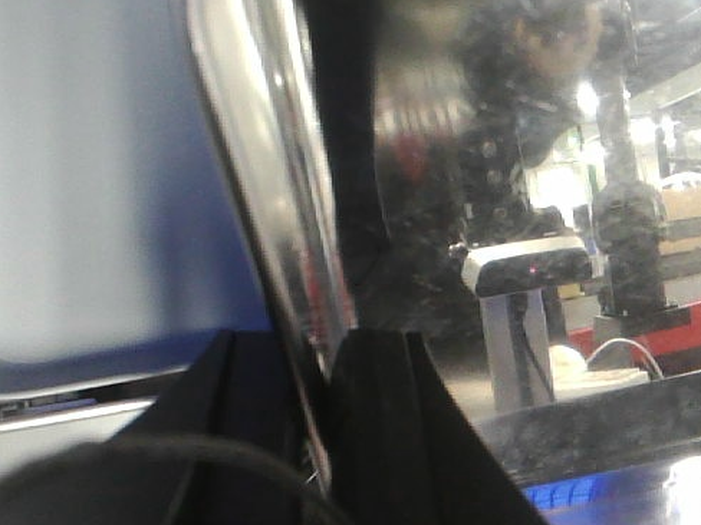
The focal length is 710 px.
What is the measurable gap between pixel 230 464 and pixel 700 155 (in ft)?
0.523

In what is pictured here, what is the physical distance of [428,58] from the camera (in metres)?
0.160

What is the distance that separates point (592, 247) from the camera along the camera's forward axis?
188mm

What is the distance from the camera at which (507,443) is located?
0.203 m

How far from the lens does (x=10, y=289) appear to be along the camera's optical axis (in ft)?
0.686

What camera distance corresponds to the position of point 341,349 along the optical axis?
0.356 ft

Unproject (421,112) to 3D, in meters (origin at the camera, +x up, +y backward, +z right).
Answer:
(0.035, -0.164, 0.016)

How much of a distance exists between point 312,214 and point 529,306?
64 millimetres

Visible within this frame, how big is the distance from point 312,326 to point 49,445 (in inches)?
6.64

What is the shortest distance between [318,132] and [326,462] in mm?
89

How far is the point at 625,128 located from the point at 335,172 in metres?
0.075

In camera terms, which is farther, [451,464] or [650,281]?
[650,281]

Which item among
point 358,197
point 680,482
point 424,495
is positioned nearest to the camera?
point 424,495

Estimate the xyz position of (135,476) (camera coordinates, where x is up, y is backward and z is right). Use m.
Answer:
(-0.021, -0.068, -0.021)

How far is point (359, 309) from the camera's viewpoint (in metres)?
0.173

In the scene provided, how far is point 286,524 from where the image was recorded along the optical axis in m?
0.074

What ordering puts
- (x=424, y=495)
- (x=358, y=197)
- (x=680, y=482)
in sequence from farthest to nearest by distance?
(x=680, y=482) → (x=358, y=197) → (x=424, y=495)

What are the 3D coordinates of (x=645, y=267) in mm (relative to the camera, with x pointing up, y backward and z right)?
(-1, -193, 77)

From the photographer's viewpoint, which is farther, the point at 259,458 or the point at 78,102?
the point at 78,102

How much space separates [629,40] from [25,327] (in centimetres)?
18.4

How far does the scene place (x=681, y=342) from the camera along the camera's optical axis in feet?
0.662

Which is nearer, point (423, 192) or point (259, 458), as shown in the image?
point (259, 458)

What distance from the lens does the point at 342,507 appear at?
7.6 centimetres
